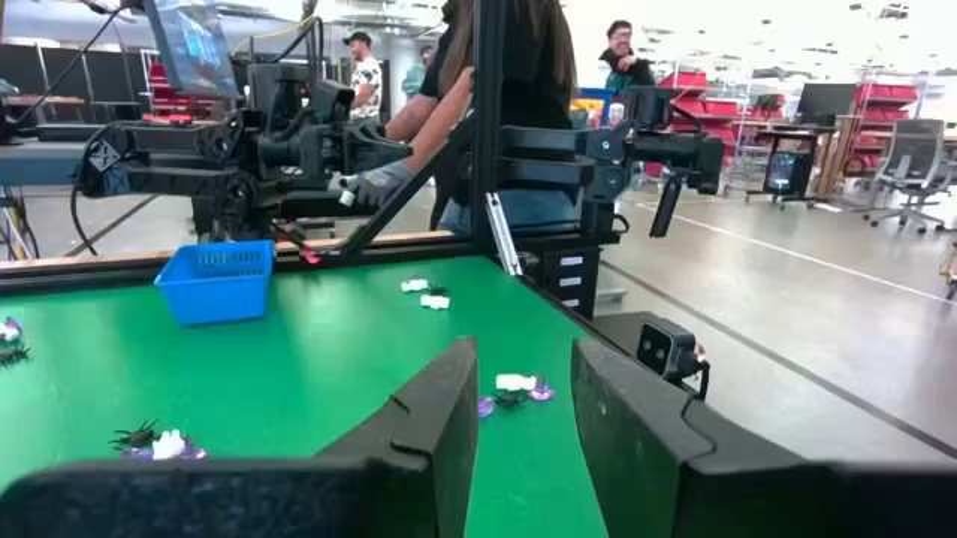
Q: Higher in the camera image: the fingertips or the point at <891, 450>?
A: the fingertips
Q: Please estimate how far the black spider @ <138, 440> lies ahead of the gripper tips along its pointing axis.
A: 19.3 centimetres
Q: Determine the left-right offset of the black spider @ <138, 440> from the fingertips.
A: 26.5 centimetres left
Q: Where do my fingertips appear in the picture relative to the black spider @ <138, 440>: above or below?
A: above
